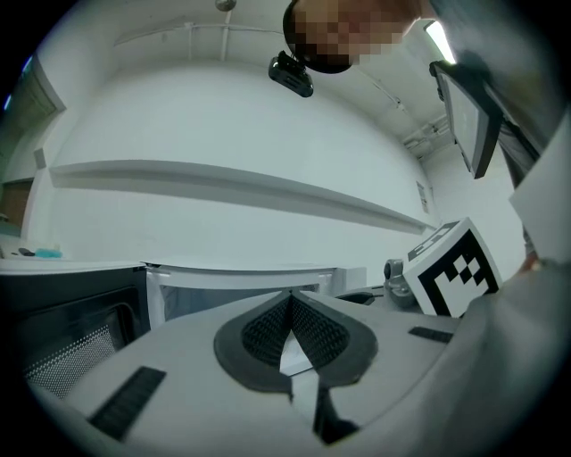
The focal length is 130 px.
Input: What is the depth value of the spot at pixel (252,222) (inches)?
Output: 31.6 inches
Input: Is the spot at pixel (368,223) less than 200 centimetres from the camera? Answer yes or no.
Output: yes
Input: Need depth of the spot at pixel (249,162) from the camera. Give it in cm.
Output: 70.1 centimetres
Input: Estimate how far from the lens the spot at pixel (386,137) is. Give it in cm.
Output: 148.6 centimetres
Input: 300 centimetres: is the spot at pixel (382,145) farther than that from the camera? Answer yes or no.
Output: no
